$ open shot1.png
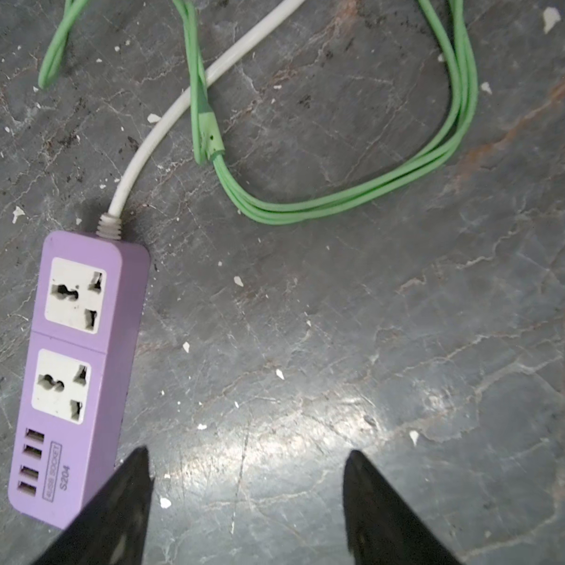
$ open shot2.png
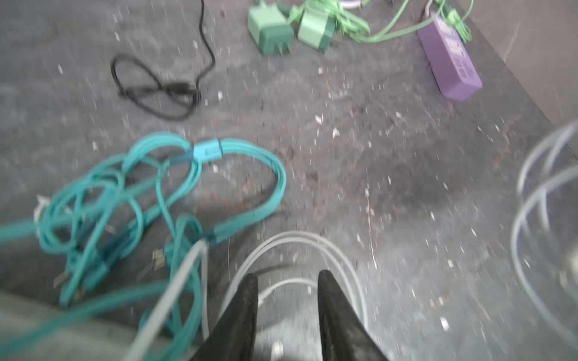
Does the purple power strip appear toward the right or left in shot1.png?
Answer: Left.
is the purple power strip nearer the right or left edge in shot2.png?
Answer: Right.
